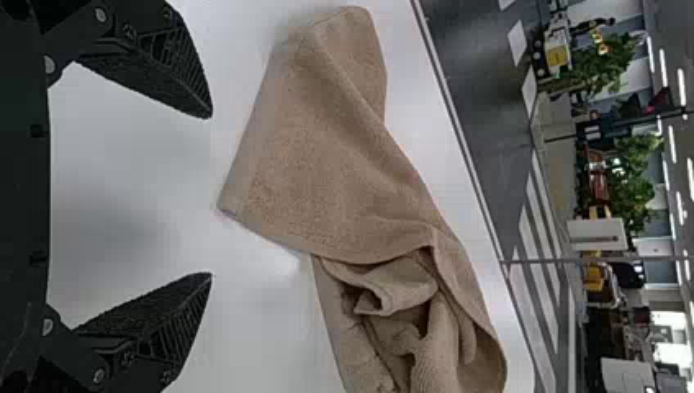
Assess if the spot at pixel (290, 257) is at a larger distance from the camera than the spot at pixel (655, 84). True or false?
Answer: false
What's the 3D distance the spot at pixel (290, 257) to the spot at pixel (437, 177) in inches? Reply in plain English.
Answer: Roughly 12.3 inches in a straight line.
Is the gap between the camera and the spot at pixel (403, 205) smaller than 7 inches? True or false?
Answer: false
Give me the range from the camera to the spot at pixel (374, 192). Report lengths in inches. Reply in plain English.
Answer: That's 13.9 inches.
